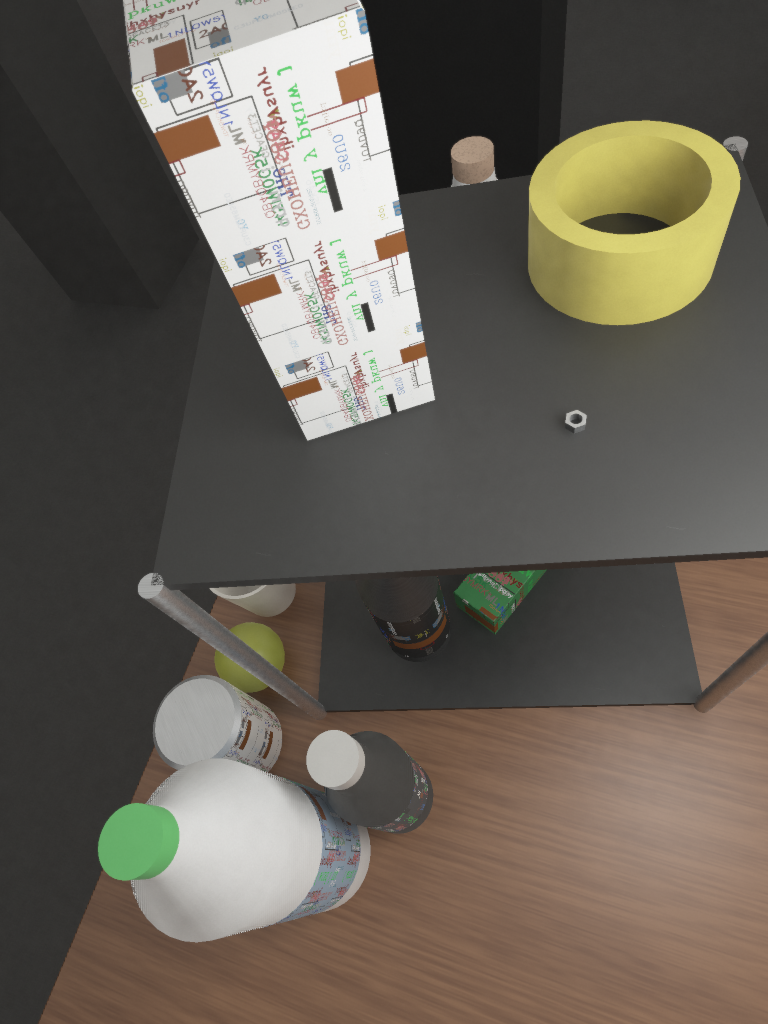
Q: Between the bottle at (233, 851) and the surface at (647, 657), which is at greater depth?
A: The farther one is the surface at (647, 657).
Q: From this vantage point, how far off is the nut at (575, 416)?
A: That's 12.9 inches.
Q: From the camera's point of view, which is nearer: the box at (291, 190) or the surface at (385, 837)?
A: It looks like the box at (291, 190) is nearer.
Q: Give the depth of the surface at (669, 1014) relative to the camera.
A: The depth is 18.2 inches.
Q: Give the 3D distance separating the box at (291, 190) and the bottle at (233, 851).
A: Straight line: 11.7 inches.
Q: Between the surface at (487, 703) and the surface at (337, 508), what's closest to the camera?
A: Pretty sure it's the surface at (337, 508).
Q: Give me the depth of the surface at (711, 433).
A: Roughly 12.3 inches from the viewpoint.
